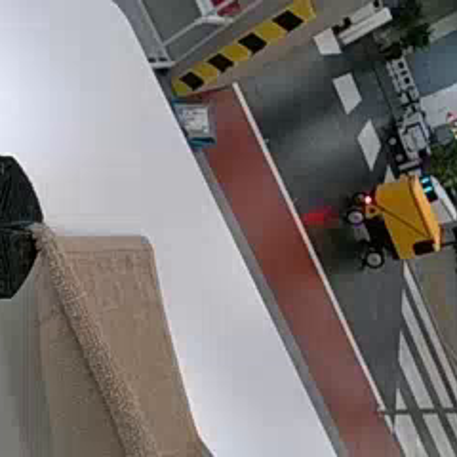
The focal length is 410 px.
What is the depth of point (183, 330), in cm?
47.4
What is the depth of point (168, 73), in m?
2.234
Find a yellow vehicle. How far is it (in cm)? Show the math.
Position in the image: (391, 210)
Edges: (379, 187), (407, 258)
Span in pixels = √((407 - 379)² + (258 - 187)²) = 76 px
True span ≈ 75.7 cm
Depth = focal length × true span / span in pixels = 410 × 75.7 / 76 = 408.4 cm
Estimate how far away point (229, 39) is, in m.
2.013
